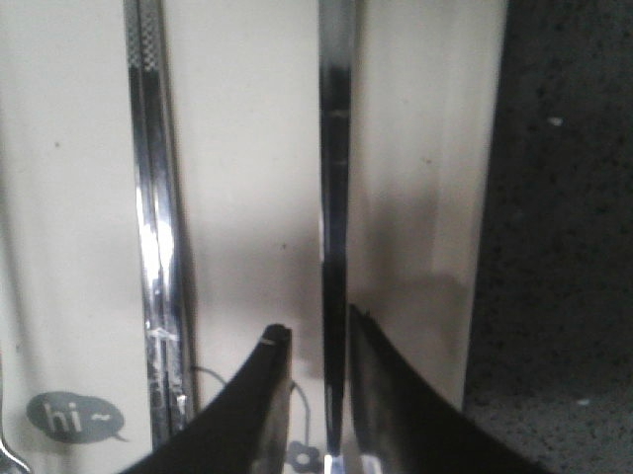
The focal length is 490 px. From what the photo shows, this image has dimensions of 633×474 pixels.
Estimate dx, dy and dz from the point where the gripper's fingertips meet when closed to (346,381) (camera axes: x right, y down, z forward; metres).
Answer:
(0.006, 0.011, 0.019)

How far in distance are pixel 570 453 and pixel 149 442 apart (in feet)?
0.397

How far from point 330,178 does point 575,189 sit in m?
0.060

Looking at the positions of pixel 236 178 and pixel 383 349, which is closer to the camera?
pixel 383 349

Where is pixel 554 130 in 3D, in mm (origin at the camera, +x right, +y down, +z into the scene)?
(58, -23, 118)

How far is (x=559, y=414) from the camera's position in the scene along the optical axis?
135 millimetres

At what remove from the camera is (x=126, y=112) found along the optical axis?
12.9cm

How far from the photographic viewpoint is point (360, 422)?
0.123 meters

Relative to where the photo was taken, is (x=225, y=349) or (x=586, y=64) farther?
(x=225, y=349)

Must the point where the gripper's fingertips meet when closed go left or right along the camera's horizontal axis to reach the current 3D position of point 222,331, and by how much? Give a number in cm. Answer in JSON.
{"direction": "left", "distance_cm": 2.9}

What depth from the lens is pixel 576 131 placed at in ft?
0.385

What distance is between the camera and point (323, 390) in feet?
0.460

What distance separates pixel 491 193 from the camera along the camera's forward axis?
12.3 centimetres

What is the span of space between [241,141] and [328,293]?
4.7 cm

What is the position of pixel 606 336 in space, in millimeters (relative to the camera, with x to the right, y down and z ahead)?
(76, 29, 128)

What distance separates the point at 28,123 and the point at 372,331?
106 millimetres

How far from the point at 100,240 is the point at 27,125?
0.036m

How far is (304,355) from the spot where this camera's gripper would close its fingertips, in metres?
0.023

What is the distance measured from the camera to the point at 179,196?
0.435 feet

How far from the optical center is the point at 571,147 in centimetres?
11.8

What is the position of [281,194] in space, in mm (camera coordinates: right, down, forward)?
(-8, -8, 129)

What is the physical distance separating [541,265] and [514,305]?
0.013 meters

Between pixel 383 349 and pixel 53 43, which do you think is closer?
pixel 383 349

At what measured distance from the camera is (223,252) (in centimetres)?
13.5

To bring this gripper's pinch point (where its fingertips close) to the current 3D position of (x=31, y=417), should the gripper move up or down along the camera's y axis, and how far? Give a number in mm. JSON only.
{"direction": "down", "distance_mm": 29}
